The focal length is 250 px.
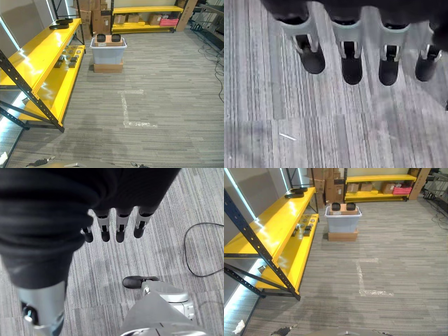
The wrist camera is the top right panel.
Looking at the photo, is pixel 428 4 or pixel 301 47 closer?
pixel 428 4

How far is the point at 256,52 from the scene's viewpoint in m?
0.729

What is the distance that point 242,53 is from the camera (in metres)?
0.726

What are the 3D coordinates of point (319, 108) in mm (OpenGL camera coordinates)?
(-41, -64, -679)

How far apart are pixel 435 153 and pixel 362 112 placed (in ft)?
0.755

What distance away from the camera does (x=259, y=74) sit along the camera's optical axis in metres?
0.706

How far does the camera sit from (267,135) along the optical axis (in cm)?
64.7

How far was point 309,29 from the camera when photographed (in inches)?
5.24

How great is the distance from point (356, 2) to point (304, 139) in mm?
604

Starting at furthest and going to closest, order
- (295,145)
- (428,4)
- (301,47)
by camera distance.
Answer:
(295,145)
(301,47)
(428,4)

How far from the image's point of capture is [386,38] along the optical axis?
0.541ft

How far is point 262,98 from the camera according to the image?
26.90 inches

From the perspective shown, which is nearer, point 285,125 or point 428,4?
point 428,4

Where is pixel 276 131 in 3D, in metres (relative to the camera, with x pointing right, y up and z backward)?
(-0.144, -0.120, -0.651)

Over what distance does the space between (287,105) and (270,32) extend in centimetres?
20.9

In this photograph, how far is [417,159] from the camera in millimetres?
631

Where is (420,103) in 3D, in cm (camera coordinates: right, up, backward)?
(23.9, -5.1, -69.1)

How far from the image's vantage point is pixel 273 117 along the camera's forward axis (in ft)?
2.184

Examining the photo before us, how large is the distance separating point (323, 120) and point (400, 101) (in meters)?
0.219

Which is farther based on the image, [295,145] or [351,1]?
[295,145]

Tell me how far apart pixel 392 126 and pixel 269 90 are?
330 mm

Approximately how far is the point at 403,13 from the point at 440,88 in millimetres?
708

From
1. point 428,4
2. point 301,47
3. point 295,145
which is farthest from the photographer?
point 295,145
